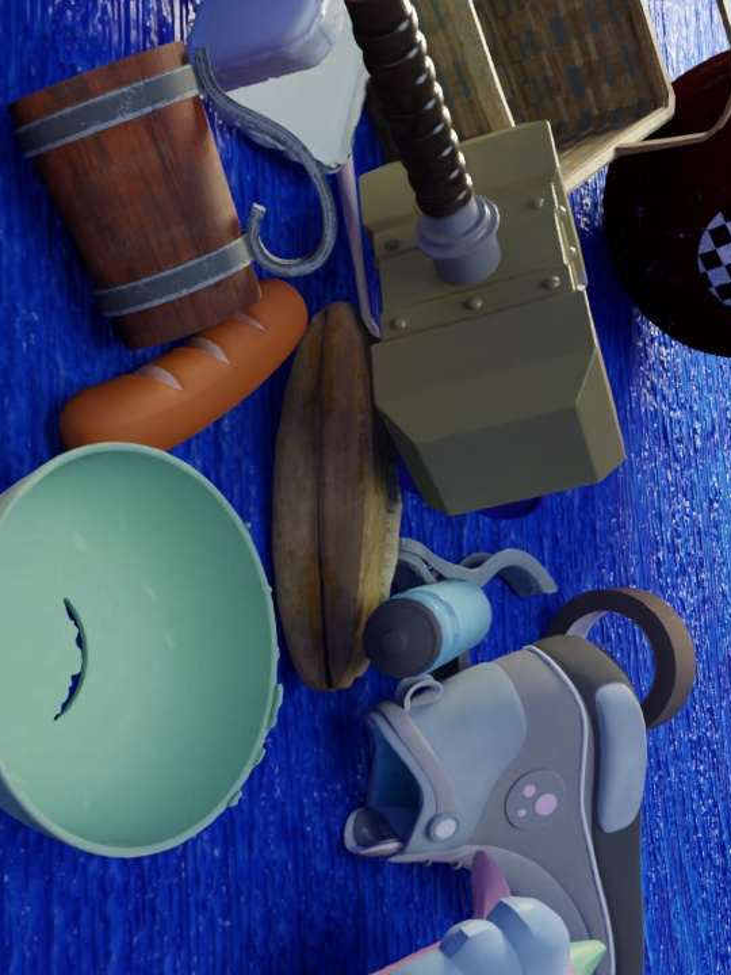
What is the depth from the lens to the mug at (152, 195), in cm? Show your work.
Edges: (123, 59), (245, 309)
Actual span across the line of sight: about 12.0 cm
Apparent span = sqrt((245 - 123)^2 + (309 - 59)^2) = 278 px
Focal length: about 1240 px
Distance = focal length * actual span / apparent span = 1240 * 12.0 / 278 = 53.5 cm
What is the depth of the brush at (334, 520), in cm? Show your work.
Edges: (334, 302), (334, 690)
Actual span across the line of sight: about 19.5 cm
Apparent span = 690 - 302 = 388 px
Distance = focal length * actual span / apparent span = 1240 * 19.5 / 388 = 62.3 cm
